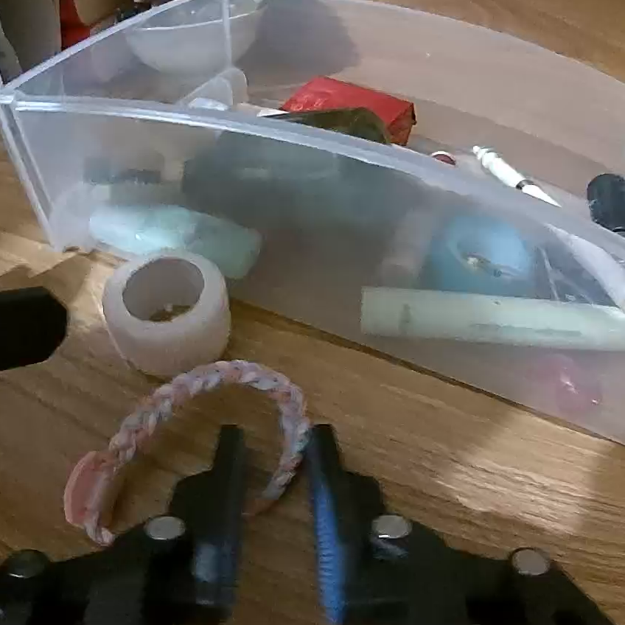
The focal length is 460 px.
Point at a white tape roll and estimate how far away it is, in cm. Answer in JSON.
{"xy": [166, 303], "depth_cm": 15.4}
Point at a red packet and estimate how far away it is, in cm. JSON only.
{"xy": [321, 93], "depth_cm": 20.5}
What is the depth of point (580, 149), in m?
0.188
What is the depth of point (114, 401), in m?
0.141
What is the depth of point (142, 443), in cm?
13.0
